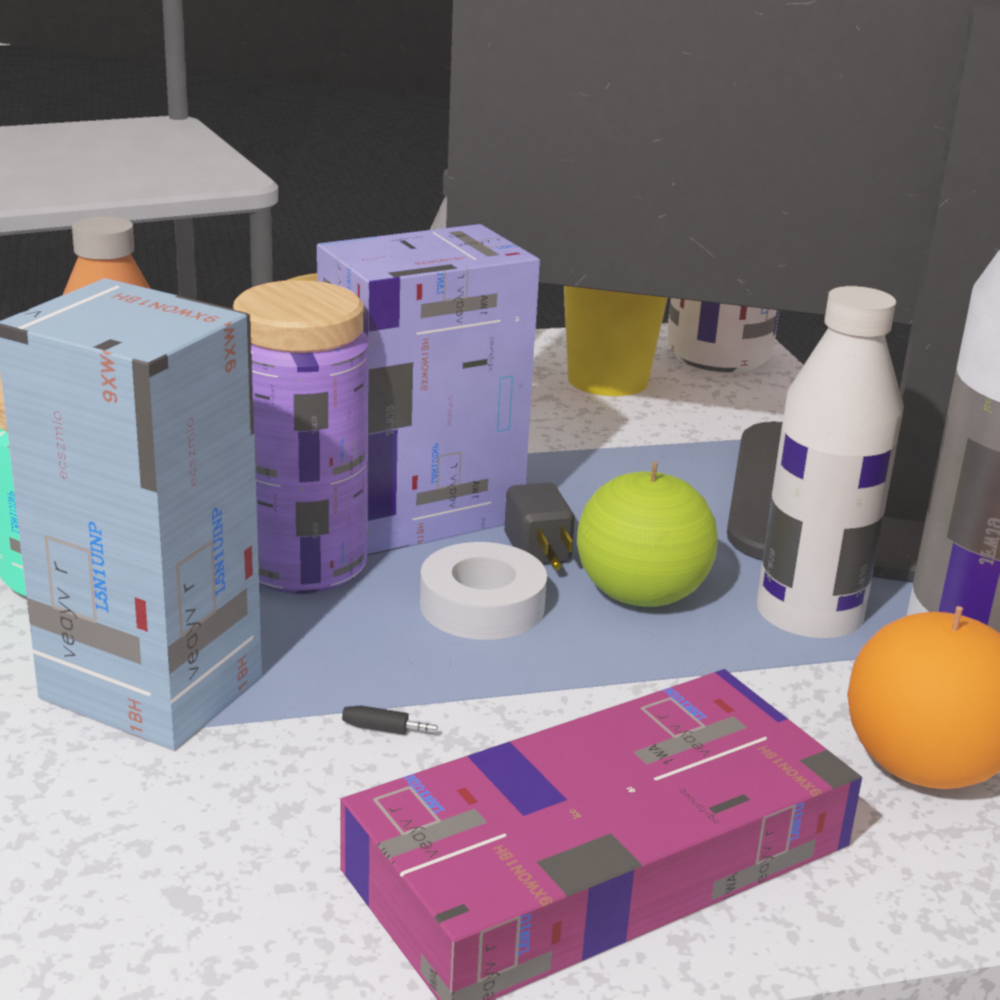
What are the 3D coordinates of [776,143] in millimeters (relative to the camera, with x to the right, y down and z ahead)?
(144, -185, 780)

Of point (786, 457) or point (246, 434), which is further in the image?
point (786, 457)

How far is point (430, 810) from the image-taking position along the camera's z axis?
552 mm

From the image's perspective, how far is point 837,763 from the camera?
1.933ft

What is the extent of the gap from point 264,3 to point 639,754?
4.325 metres

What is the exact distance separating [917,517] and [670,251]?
0.657 feet

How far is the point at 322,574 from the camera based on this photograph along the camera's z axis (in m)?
0.741

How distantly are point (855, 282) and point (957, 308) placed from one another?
0.058 m

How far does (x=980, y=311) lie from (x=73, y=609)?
0.398m

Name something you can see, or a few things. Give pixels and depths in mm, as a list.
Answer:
- charger (540, 522): 771 mm
- bottle (833, 472): 695 mm

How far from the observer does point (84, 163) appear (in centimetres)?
200.7

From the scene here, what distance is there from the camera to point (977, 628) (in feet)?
2.040

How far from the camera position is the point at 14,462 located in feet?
1.989

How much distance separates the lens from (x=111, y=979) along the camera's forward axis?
0.520m

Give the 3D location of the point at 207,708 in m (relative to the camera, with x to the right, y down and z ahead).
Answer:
(-0.126, 0.090, 0.648)

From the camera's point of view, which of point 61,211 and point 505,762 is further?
point 61,211

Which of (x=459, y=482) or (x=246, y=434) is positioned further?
(x=459, y=482)

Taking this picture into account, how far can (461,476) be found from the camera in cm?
79.4
